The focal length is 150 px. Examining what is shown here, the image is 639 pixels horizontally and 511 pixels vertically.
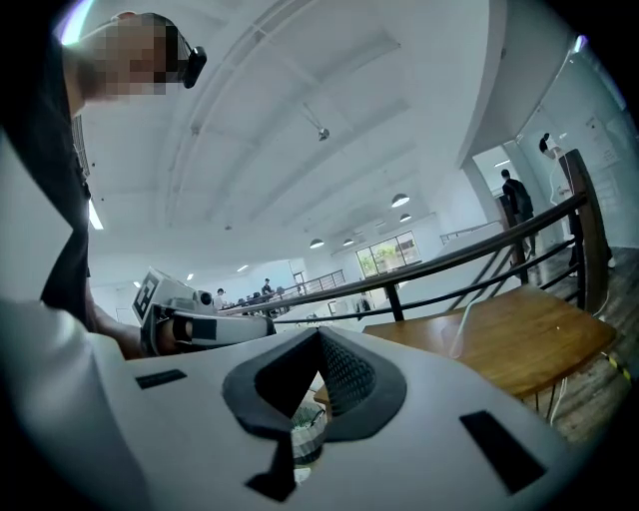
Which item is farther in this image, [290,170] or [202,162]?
[290,170]

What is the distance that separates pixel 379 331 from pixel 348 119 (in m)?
3.475

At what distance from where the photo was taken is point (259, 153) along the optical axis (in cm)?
258.4

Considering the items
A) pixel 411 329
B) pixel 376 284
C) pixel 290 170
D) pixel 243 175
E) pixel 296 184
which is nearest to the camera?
pixel 411 329

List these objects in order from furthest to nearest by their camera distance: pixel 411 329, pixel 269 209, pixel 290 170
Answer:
pixel 269 209 > pixel 290 170 > pixel 411 329

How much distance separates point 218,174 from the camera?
8.770ft

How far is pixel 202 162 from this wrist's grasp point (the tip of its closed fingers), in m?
3.510

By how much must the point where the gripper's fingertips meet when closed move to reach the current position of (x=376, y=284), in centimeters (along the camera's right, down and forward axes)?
(41.1, 15.4, 85.6)

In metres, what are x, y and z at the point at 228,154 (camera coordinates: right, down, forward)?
(-1.678, -1.896, 2.307)

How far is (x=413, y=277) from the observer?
0.832 metres

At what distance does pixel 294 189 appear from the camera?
419.7cm

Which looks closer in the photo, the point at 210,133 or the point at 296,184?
the point at 210,133

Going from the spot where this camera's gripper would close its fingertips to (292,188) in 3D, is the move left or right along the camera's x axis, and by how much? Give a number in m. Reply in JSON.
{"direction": "left", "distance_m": 0.704}

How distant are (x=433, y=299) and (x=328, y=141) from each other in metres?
3.450

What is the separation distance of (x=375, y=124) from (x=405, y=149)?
158.1cm

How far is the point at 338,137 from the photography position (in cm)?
277.2

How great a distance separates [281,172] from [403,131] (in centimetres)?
322.4

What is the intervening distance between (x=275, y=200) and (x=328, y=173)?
1.784m

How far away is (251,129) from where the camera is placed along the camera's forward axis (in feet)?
6.569

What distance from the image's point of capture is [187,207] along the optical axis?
3.125m

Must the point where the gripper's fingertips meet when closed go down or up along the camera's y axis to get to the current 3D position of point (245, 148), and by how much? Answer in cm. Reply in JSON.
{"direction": "up", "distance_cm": 205.2}

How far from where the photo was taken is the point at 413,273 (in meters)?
0.825

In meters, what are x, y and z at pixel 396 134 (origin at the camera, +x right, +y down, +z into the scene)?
(1.972, -2.958, 2.875)

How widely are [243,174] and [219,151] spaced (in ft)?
2.766

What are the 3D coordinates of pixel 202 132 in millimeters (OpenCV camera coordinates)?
(-1647, -1755, 1487)

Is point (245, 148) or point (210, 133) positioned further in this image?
point (245, 148)

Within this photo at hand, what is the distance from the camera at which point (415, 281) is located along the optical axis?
6.992ft
